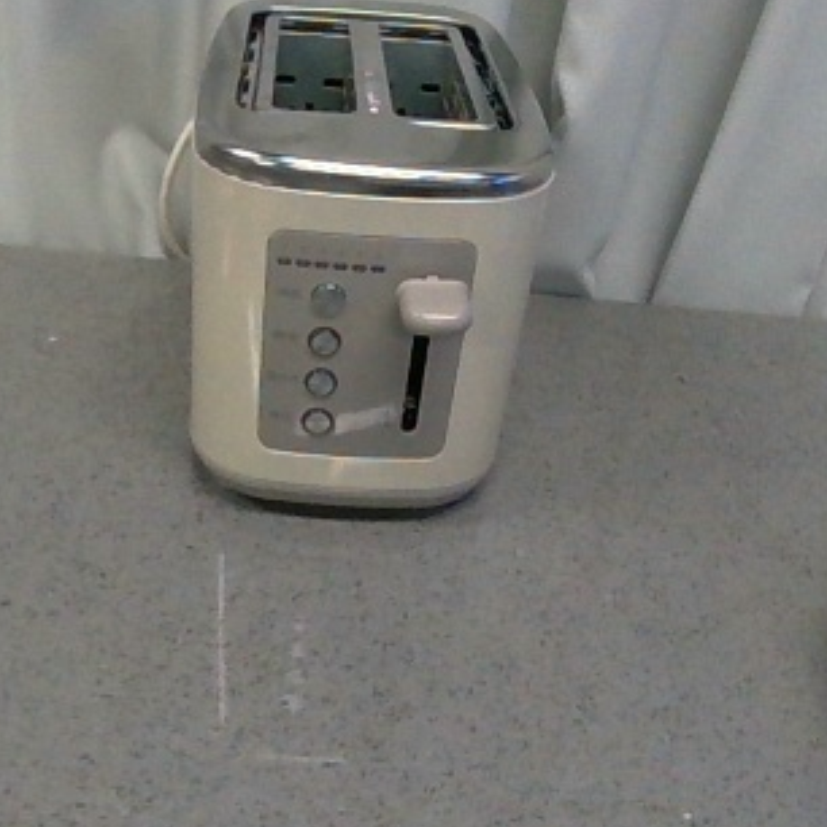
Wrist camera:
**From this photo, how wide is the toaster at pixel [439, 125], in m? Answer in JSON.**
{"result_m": 0.143}

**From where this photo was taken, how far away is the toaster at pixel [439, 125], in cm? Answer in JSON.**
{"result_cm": 44.2}

